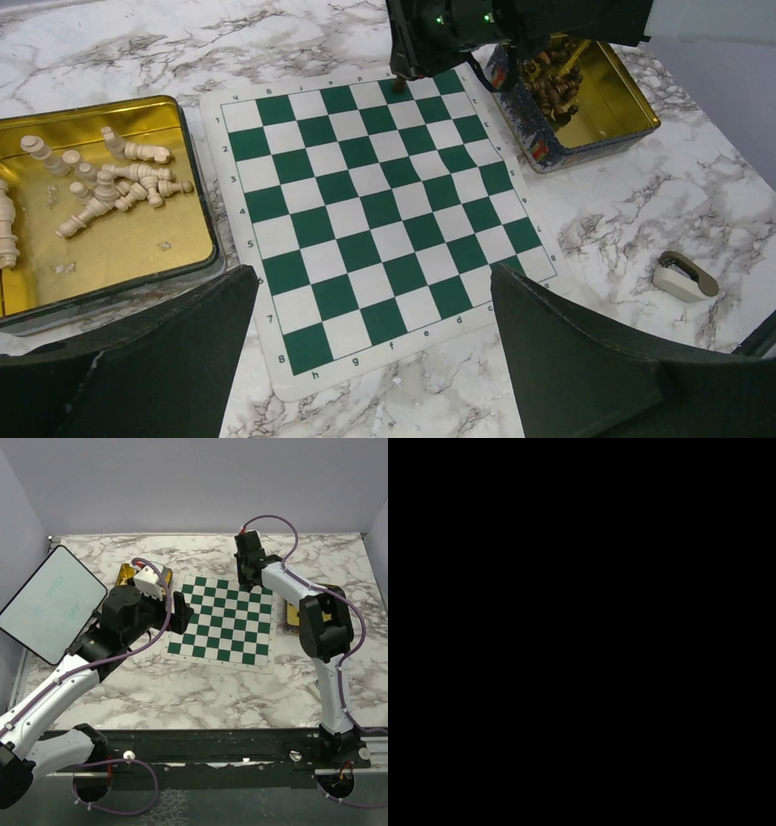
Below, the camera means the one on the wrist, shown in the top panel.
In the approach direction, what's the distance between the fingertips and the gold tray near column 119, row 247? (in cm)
13.1
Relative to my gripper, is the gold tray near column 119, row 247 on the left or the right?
left
